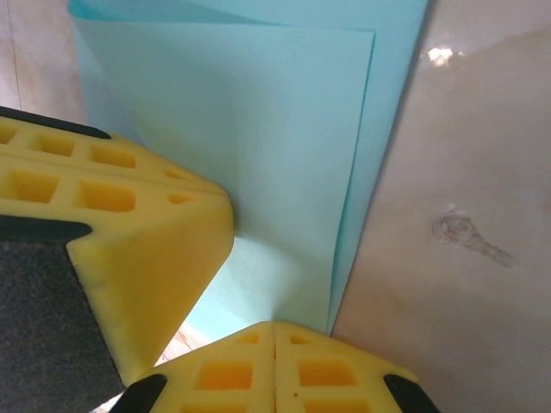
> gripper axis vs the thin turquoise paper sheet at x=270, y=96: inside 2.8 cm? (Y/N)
N
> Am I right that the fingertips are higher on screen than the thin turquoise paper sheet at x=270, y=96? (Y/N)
N
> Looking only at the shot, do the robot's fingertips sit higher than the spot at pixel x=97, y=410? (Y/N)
Y
